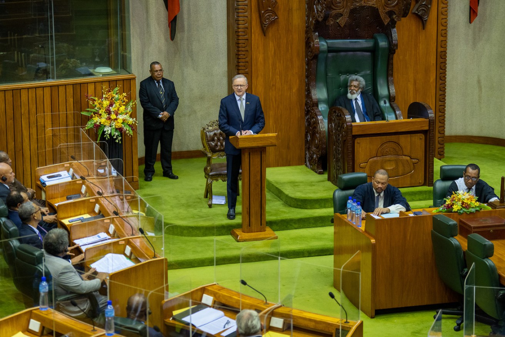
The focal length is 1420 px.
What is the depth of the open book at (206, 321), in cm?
917.2
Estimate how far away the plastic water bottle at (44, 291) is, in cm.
938.3
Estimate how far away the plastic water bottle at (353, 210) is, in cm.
1239.8
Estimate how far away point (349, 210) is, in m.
12.539
